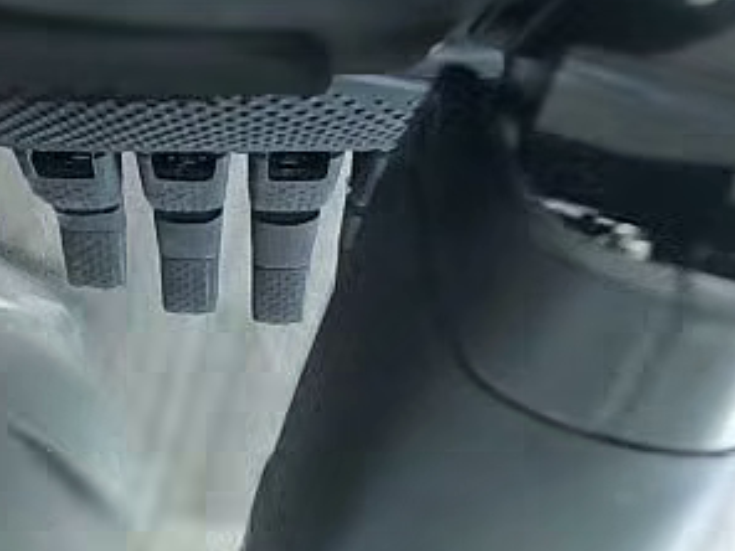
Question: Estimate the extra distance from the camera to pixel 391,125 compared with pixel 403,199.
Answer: 3.5 centimeters

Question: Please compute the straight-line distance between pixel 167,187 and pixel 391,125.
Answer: 6.3 centimeters

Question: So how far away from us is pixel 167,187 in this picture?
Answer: 14.5 centimeters

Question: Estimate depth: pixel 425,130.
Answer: 6.2 centimeters

